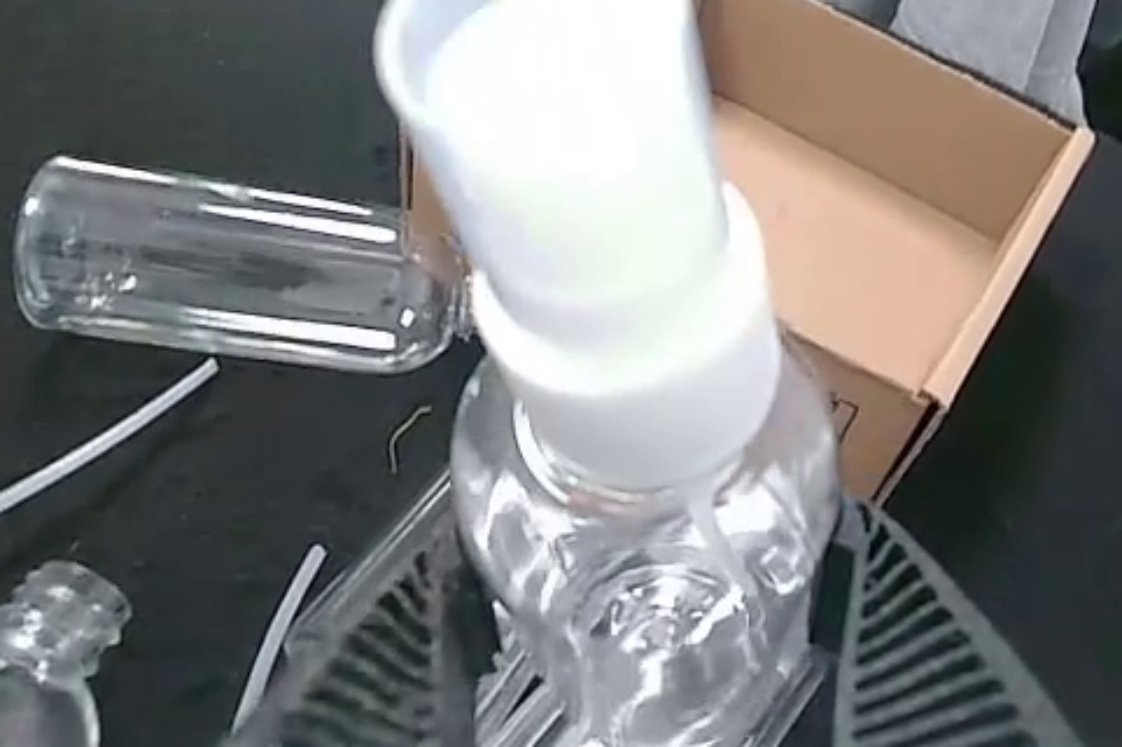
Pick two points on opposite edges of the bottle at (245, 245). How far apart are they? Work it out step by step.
True size ≈ 4.1 cm
Endpoints: (230, 353), (254, 187)
Apparent size = √((254 − 230)² + (353 − 187)²) = 168 px
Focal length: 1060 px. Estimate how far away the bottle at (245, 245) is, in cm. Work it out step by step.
Distance from the camera = focal length × true size / apparent size = 1060 × 4.1 / 168 = 25.9 cm
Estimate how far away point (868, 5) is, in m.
0.63
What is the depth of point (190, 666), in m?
0.21
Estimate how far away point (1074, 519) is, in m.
0.29
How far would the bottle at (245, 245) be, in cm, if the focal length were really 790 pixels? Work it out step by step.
Distance from the camera = focal length × true size / apparent size = 790 × 4.1 / 168 = 19.3 cm
